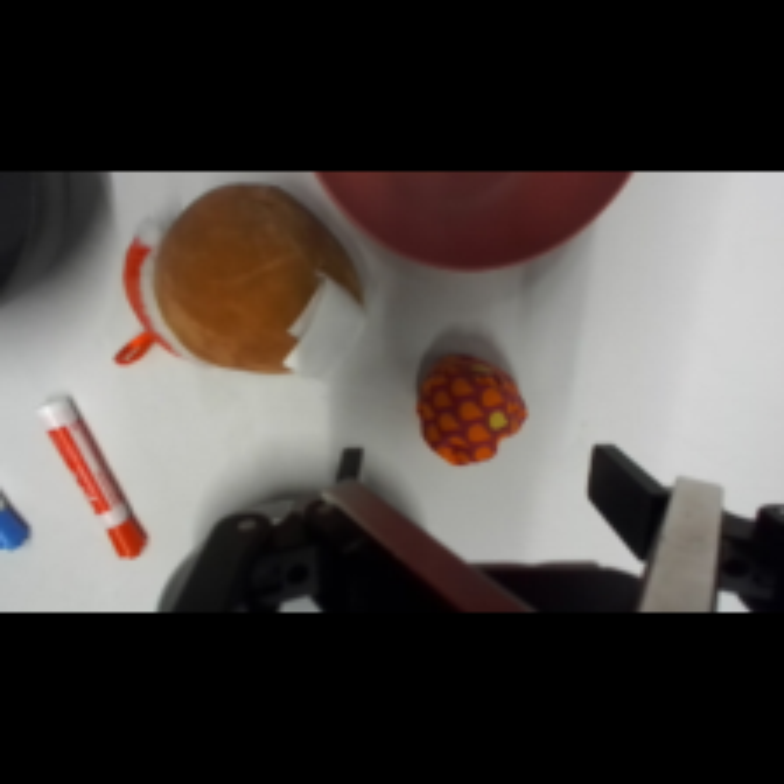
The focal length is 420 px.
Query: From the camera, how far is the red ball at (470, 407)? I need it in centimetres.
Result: 23.0 cm
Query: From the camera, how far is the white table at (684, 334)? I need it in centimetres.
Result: 27.8 cm
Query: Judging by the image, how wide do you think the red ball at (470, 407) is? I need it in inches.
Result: 2.3 in
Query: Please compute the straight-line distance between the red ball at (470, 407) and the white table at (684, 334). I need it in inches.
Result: 6.4 in
